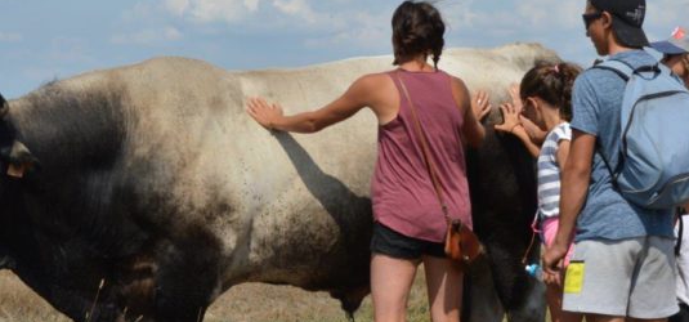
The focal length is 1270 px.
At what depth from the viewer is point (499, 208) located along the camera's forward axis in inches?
324

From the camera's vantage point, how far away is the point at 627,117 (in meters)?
5.42

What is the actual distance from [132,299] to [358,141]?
172 cm

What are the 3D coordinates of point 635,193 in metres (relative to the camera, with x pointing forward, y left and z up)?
(5.49, -1.25, -0.14)

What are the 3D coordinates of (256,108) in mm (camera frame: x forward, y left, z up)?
(7764, 536, 319)

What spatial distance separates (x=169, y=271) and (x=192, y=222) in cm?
32

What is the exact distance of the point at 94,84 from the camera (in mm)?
7933

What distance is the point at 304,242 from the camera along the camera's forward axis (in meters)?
7.88

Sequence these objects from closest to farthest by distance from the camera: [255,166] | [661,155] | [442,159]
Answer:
[661,155] < [442,159] < [255,166]

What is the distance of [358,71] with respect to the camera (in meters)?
8.41

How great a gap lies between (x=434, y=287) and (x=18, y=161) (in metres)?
2.67

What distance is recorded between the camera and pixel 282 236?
307 inches

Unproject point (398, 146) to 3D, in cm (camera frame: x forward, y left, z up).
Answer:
(643, -27, 7)

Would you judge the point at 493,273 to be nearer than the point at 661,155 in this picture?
No

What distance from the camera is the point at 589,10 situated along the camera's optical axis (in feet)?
19.1

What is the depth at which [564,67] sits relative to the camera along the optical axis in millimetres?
7110

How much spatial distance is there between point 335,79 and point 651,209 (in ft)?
10.2

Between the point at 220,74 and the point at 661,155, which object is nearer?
the point at 661,155

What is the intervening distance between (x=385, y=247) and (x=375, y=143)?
68.3 inches

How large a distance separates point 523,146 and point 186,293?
2.34m

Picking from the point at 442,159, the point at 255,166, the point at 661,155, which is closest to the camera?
the point at 661,155

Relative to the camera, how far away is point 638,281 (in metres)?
5.74
